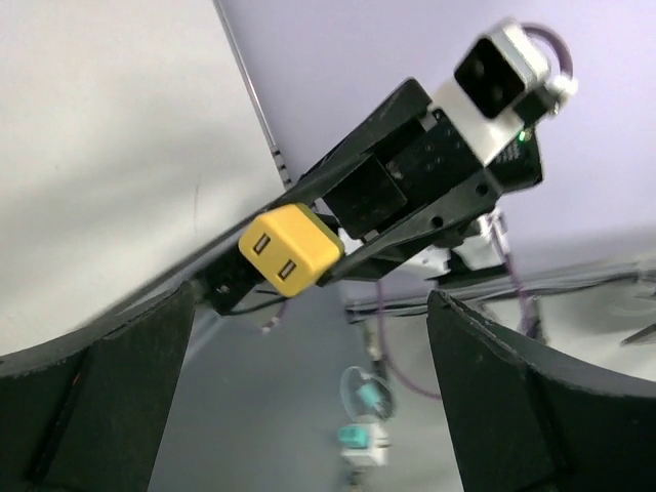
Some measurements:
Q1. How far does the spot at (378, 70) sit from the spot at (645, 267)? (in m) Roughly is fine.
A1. 0.55 metres

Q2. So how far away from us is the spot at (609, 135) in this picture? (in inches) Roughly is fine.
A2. 25 inches

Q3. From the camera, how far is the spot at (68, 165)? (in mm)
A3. 377 millimetres

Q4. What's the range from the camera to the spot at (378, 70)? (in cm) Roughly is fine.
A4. 69 centimetres

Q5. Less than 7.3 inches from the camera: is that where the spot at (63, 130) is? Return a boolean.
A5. false

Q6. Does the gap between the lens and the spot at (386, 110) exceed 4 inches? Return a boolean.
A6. true

